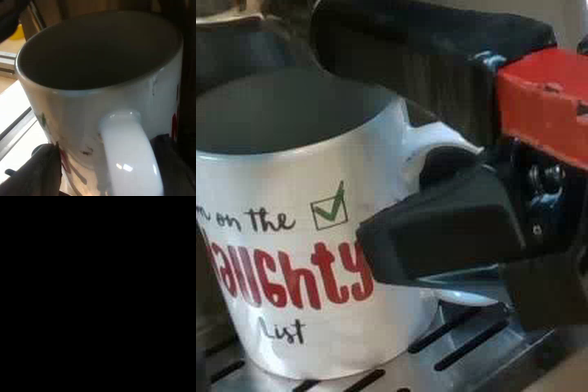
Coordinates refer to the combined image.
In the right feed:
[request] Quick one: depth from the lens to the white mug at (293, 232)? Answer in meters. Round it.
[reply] 0.28 meters.
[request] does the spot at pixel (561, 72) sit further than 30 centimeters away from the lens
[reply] No
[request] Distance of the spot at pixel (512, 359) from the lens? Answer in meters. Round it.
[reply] It's roughly 0.31 meters from the lens.
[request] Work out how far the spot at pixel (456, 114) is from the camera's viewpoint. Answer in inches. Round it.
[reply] Approximately 8 inches.
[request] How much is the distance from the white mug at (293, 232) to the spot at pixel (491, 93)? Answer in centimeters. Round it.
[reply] ~12 centimeters
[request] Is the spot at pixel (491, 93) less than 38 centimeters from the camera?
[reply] Yes
